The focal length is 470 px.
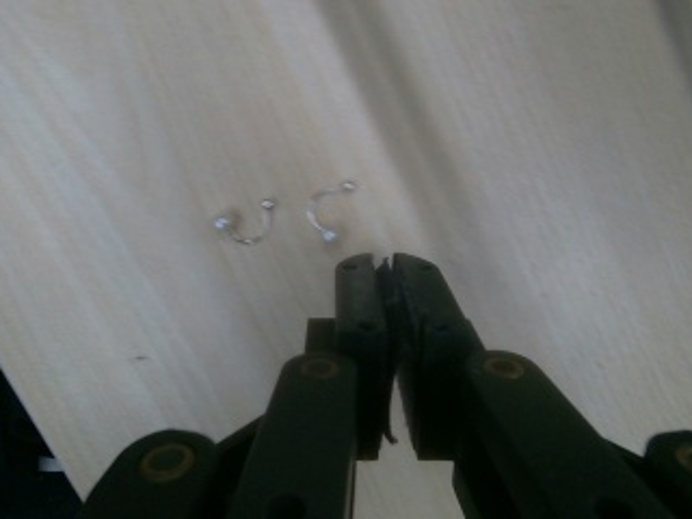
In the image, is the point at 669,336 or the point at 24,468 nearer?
the point at 669,336

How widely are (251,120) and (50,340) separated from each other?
0.08 meters

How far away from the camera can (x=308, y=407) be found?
0.06 m

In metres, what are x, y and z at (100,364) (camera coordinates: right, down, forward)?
(-0.068, 0.029, 0.128)

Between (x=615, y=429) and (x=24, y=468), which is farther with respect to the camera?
(x=24, y=468)

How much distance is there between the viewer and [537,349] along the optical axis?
4.97 inches

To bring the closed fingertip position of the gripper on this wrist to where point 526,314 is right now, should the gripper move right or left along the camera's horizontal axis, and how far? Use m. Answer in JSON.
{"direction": "right", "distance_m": 0.041}

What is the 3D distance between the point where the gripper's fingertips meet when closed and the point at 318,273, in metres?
0.02

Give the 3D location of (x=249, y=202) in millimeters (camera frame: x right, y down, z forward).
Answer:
(-25, -15, 120)

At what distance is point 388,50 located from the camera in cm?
11.3

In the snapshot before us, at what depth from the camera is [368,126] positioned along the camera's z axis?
116mm

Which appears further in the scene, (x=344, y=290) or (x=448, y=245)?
(x=448, y=245)

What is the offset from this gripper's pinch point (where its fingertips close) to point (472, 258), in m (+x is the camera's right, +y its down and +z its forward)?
(0.026, -0.007, 0.010)

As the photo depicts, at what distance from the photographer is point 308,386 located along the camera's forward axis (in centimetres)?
6.8

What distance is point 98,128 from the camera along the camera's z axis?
0.12 m

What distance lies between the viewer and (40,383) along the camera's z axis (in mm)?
129

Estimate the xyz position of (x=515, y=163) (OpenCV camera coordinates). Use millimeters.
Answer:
(42, -24, 118)

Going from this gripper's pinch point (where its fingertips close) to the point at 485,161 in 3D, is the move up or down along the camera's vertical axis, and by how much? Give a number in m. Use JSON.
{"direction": "up", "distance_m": 0.031}

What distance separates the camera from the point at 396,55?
113 millimetres

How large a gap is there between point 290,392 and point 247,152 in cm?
7.1

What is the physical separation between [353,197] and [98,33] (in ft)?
0.24

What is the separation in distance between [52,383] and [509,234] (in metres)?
0.13

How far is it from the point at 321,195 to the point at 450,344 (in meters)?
0.06

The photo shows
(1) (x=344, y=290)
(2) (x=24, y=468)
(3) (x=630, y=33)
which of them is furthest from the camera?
(2) (x=24, y=468)

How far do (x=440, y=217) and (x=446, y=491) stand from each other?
0.08 metres

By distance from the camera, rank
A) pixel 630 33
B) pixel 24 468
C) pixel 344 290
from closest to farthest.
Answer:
pixel 344 290
pixel 630 33
pixel 24 468

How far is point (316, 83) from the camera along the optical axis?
0.12 meters
